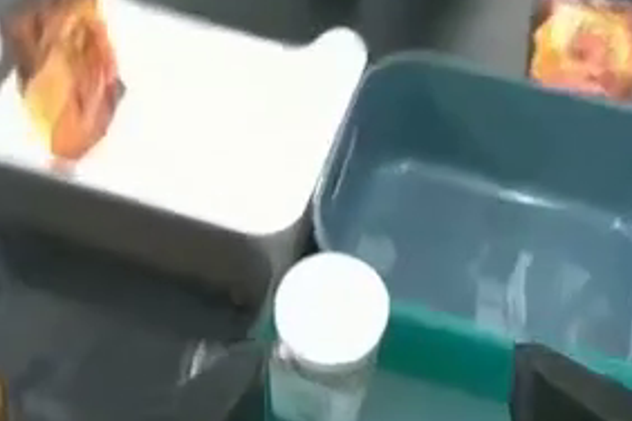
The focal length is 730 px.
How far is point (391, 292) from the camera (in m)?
0.413
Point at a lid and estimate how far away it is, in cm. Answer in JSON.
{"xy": [330, 303], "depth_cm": 29.0}
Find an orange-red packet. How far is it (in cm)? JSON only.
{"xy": [583, 39], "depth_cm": 51.1}
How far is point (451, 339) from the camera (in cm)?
34.9
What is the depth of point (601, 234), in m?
0.440
